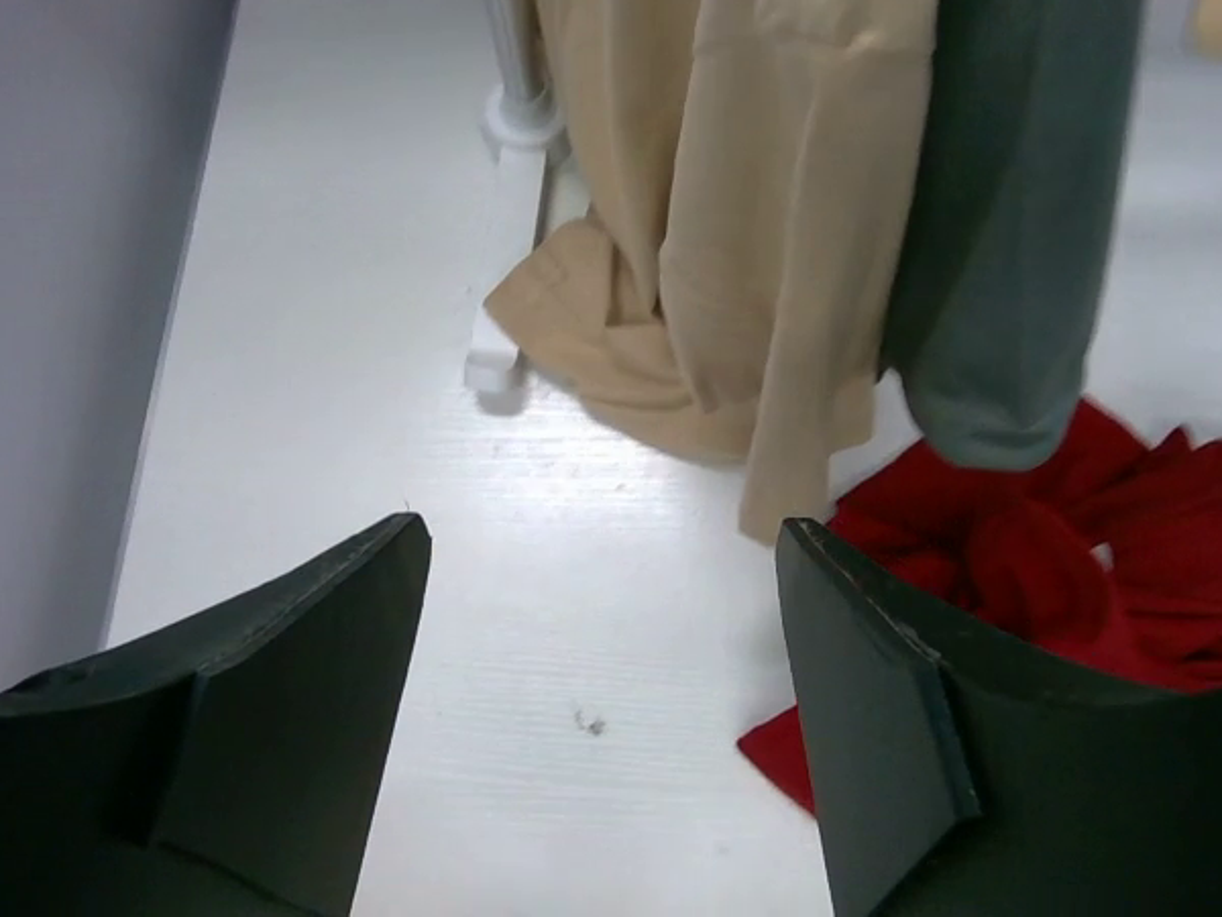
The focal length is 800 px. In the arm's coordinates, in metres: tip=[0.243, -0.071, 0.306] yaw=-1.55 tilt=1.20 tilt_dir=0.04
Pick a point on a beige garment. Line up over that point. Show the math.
Beige garment: pixel (742, 80)
Spot straight below the gripper: (646, 644)
Error right in the picture ≈ 0.031 m
Error up in the picture ≈ 0.105 m
Picture right, in the arm's axes = (cos(yaw), sin(yaw)) = (cos(-1.55), sin(-1.55)) = (0.021, -1.000)
Picture up, in the arm's axes = (-sin(yaw), cos(yaw)) = (1.000, 0.021)
Move = error right × picture right + error up × picture up = 0.031 × (0.021, -1.000) + 0.105 × (1.000, 0.021) = (0.106, -0.029) m
New position = tip + move = (0.243, -0.071) + (0.106, -0.029) = (0.349, -0.100) m
Distance to move = √(0.106² + (-0.029)²) = 0.110 m
Lined up already (within 0.02 m)? 0.110 ≥ 0.02, so no
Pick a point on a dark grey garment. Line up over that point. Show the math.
Dark grey garment: pixel (990, 320)
Spot straight below the gripper: (646, 644)
Error right in the picture ≈ 0.100 m
Error up in the picture ≈ 0.067 m
Picture right, in the arm's axes = (cos(yaw), sin(yaw)) = (cos(-1.55), sin(-1.55)) = (0.021, -1.000)
Picture up, in the arm's axes = (-sin(yaw), cos(yaw)) = (1.000, 0.021)
Move = error right × picture right + error up × picture up = 0.100 × (0.021, -1.000) + 0.067 × (1.000, 0.021) = (0.069, -0.099) m
New position = tip + move = (0.243, -0.071) + (0.069, -0.099) = (0.312, -0.170) m
Distance to move = √(0.069² + (-0.099)²) = 0.121 m
Lined up already (within 0.02 m)? 0.121 ≥ 0.02, so no
